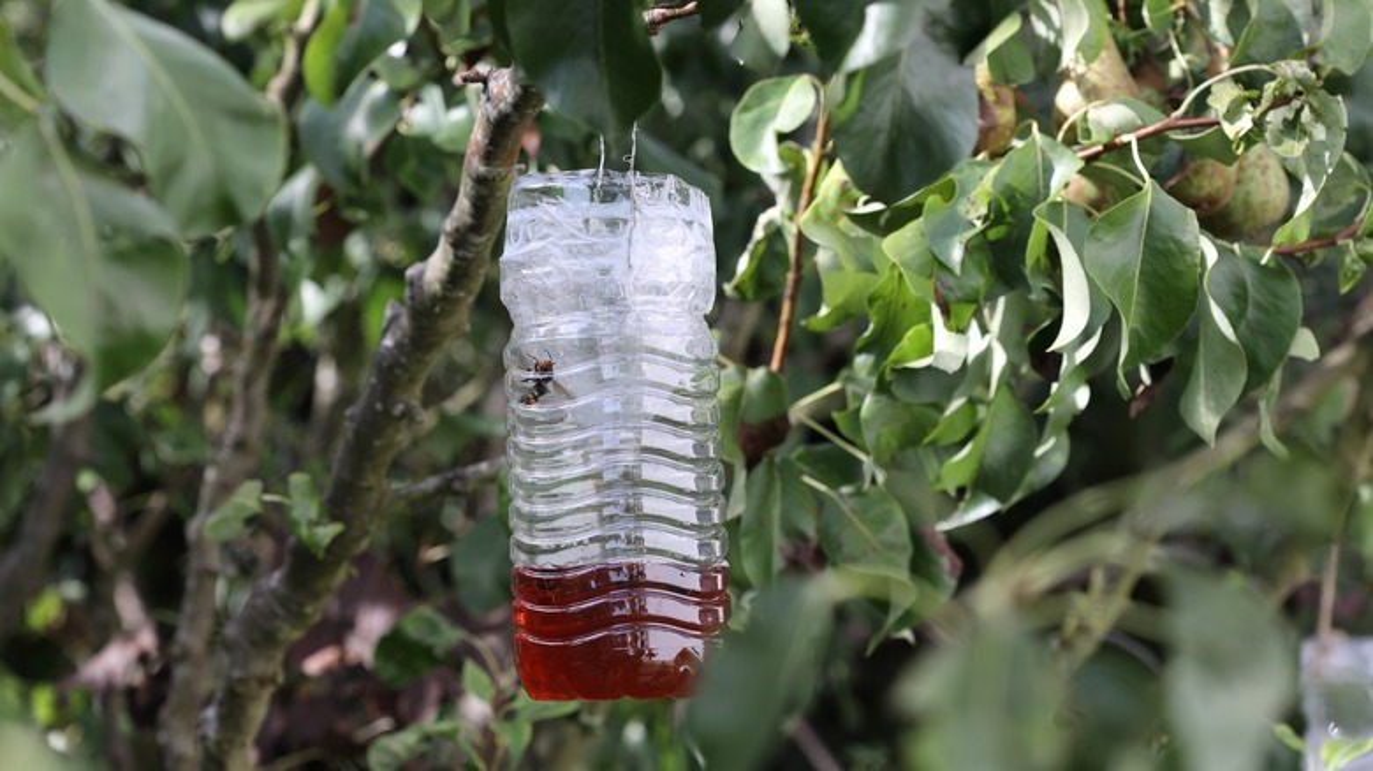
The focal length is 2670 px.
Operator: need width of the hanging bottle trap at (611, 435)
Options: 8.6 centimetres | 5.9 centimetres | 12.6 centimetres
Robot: 8.6 centimetres
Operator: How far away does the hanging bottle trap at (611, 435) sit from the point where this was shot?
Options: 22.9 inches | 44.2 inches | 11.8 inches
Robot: 44.2 inches
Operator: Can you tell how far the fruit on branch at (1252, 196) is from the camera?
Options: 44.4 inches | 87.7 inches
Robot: 44.4 inches
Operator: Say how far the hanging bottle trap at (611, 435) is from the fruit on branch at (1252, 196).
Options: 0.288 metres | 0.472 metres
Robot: 0.288 metres
